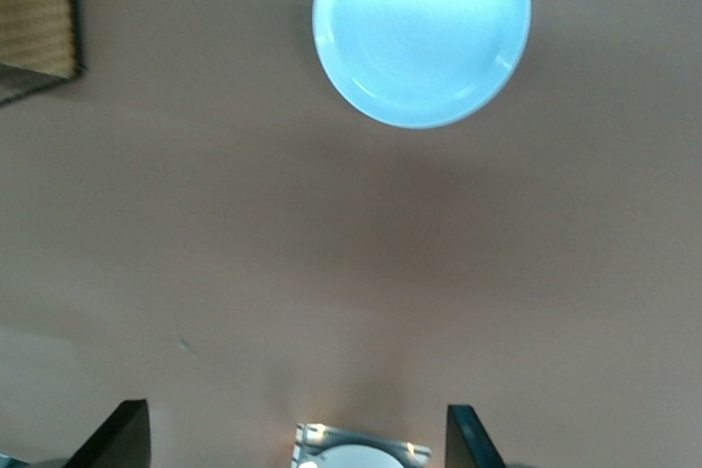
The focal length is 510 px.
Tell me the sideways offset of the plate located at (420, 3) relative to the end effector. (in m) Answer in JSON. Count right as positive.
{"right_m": 0.089}
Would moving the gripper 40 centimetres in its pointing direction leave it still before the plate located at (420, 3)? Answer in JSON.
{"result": false}
